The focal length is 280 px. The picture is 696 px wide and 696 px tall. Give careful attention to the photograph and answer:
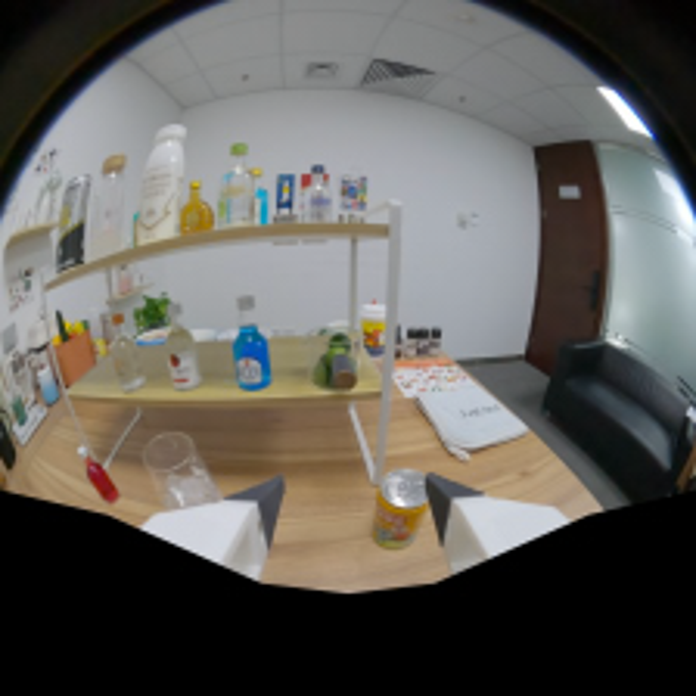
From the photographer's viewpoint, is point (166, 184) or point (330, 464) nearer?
point (166, 184)

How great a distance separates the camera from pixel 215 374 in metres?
0.314

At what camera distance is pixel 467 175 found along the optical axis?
6.114 ft

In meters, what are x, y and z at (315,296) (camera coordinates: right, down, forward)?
(-0.254, -0.413, 2.068)

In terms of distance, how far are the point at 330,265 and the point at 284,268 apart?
355 millimetres

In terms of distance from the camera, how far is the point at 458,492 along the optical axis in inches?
3.71

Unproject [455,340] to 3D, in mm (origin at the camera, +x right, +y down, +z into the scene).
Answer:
(1008, -91, 2425)

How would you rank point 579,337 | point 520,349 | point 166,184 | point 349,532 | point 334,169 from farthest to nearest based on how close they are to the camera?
point 520,349, point 579,337, point 334,169, point 349,532, point 166,184

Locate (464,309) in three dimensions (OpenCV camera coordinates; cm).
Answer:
(107.1, -37.6, 232.6)

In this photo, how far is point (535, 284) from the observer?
7.724ft

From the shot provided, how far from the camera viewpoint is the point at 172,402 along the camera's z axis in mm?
254

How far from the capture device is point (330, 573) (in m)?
0.218

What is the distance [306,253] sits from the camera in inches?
76.10

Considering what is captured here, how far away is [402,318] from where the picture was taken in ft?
7.397

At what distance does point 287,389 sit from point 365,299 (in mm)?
1918

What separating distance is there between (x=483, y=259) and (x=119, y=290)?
9.198 ft

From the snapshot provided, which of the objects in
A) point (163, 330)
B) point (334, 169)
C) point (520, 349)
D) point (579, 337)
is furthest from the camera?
point (520, 349)

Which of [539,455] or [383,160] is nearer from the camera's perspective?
[539,455]

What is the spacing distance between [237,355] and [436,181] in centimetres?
229.5

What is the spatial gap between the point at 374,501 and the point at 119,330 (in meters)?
0.393

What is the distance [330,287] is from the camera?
2059 millimetres

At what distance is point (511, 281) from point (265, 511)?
2.863 m

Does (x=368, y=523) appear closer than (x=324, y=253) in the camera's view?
Yes
